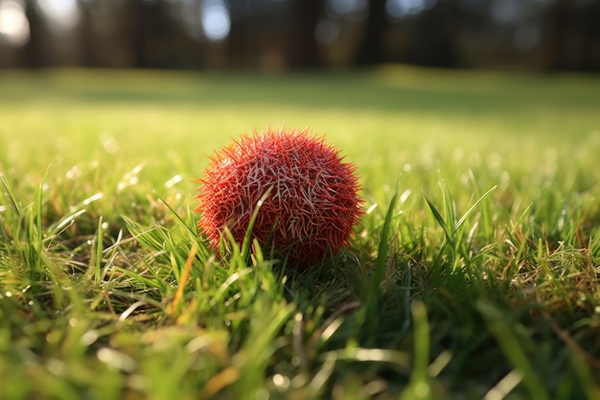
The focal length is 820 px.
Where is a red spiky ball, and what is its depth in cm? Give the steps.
Location: (290, 200)
Opposite edges: (198, 180), (359, 207)
Size in the image = sqrt((359 - 198)**2 + (207 - 180)**2) = 163 px
True size ~ 6.8 cm
Depth = focal length * true size / size in the image = 820 * 6.8 / 163 = 34.2 cm
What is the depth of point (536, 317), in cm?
31.8
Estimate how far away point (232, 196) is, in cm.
34.1
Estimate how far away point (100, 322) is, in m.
0.31
